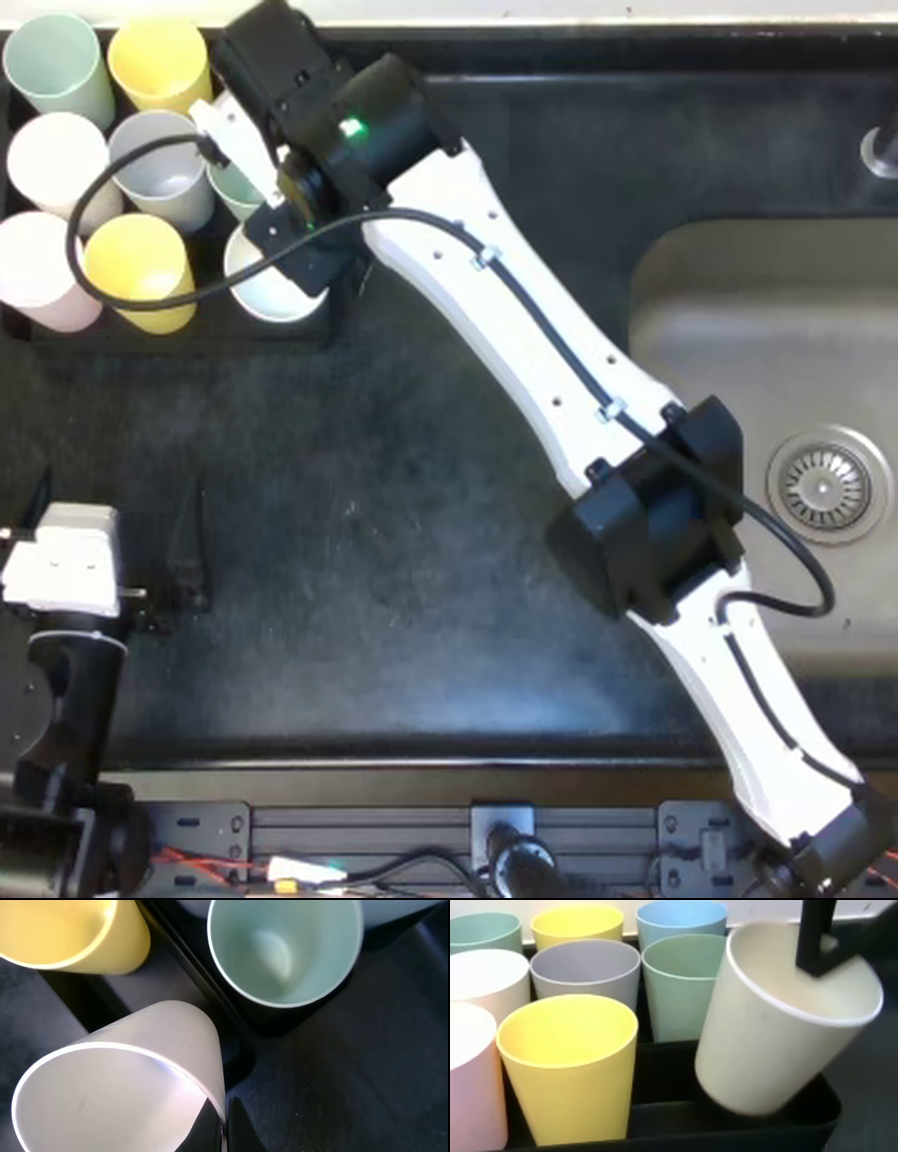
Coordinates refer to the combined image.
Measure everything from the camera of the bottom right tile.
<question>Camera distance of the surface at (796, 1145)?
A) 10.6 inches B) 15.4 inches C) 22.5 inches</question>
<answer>A</answer>
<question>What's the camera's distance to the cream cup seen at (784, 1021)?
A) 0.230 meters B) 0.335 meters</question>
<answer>A</answer>
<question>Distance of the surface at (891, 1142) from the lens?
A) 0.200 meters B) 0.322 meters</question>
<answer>B</answer>
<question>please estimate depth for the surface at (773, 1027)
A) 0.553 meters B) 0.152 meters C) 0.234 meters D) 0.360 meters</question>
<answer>C</answer>
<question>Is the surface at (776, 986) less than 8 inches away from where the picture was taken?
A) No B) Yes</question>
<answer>A</answer>
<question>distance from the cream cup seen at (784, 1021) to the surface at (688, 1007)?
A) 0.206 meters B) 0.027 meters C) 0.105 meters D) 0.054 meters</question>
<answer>C</answer>
